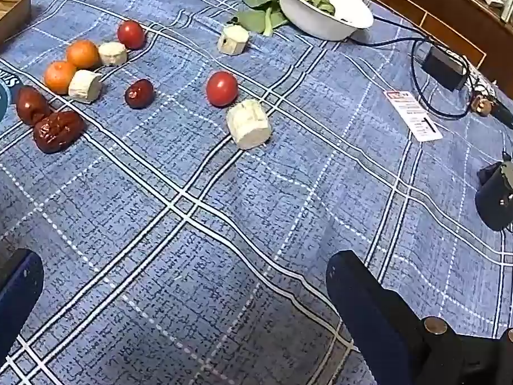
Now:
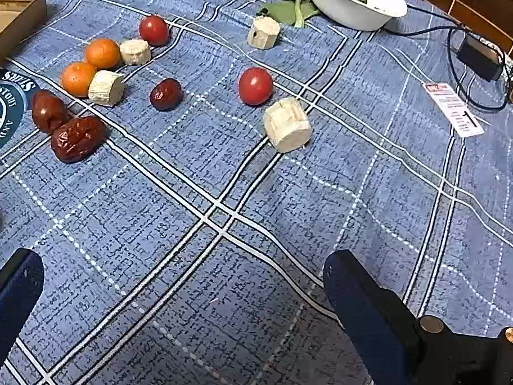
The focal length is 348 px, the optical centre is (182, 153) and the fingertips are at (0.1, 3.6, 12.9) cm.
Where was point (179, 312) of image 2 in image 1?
[146, 288]
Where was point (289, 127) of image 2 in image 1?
[250, 126]
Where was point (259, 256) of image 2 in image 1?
[218, 239]
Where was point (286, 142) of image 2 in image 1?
[246, 139]
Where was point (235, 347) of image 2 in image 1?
[197, 319]
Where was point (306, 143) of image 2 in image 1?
[266, 141]
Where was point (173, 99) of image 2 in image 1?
[146, 98]
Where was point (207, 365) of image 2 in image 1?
[171, 336]
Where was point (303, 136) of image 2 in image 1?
[262, 135]
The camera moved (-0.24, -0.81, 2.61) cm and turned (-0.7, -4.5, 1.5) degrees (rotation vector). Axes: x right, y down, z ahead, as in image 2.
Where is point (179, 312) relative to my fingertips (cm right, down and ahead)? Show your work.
Match in image 1: (146, 288)
Lens distortion: too large to triangulate
Depth by eye ≈ 18.5 cm
Right of the camera ≈ -0.1 cm
Down from the camera ≈ 9.1 cm
From the fingertips = (right, down, depth) - fingertips = (-0.1, 9.1, 18.5) - (0.1, 3.6, 12.9) = (-0.2, 5.5, 5.6) cm
Would the fingertips close on that exact spot? no
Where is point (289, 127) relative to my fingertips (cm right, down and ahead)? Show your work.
Match in image 1: (250, 126)
Lens distortion: too large to triangulate
Depth by eye ≈ 24.5 cm
Right of the camera ≈ 7.9 cm
Down from the camera ≈ -1.9 cm
From the fingertips = (right, down, depth) - fingertips = (7.9, -1.9, 24.5) - (0.1, 3.6, 12.9) = (7.8, -5.5, 11.6) cm
Would the fingertips close on that exact spot? no
